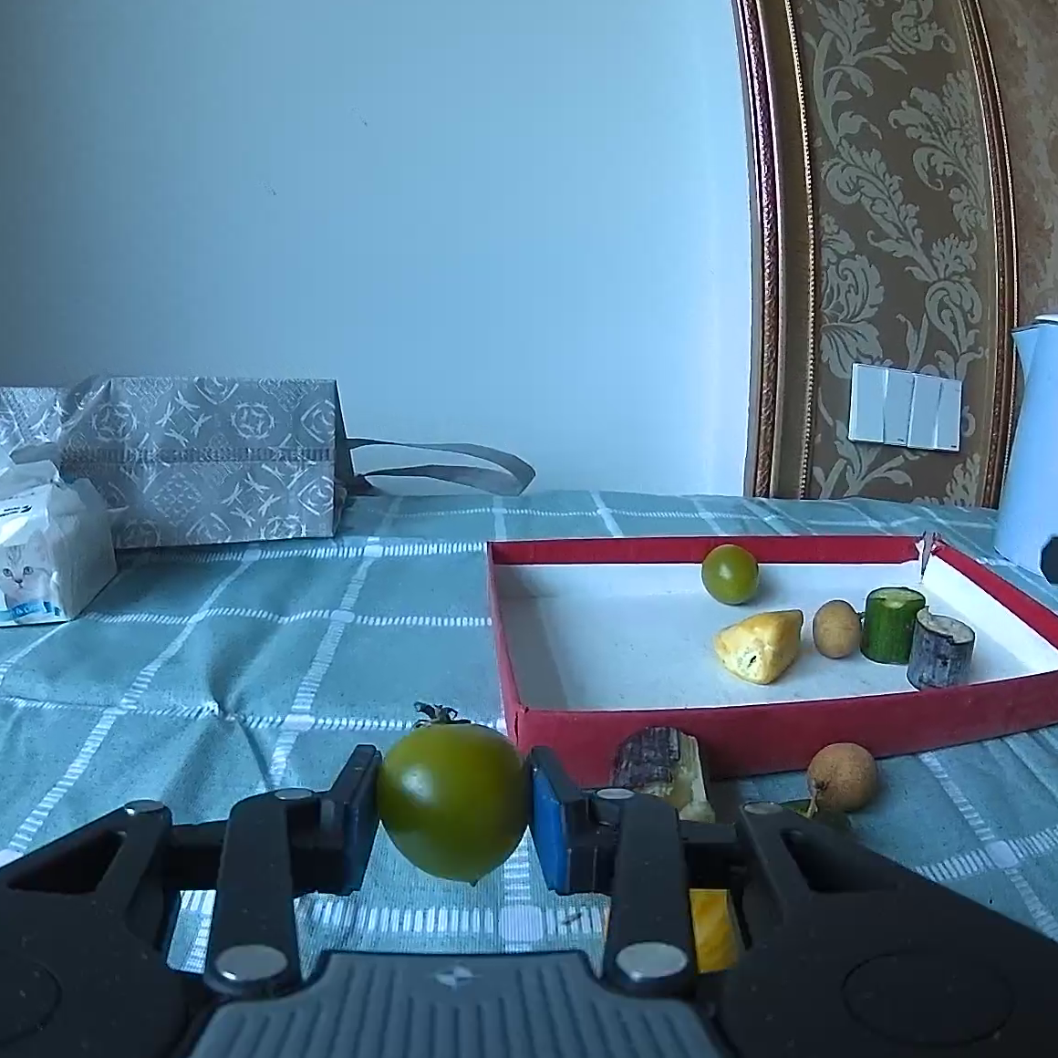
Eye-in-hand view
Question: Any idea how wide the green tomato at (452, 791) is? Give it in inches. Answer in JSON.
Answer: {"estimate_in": 1.3}

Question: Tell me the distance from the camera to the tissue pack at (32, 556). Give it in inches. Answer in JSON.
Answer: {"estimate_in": 13.8}

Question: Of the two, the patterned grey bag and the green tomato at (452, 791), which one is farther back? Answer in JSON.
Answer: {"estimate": "patterned grey bag"}

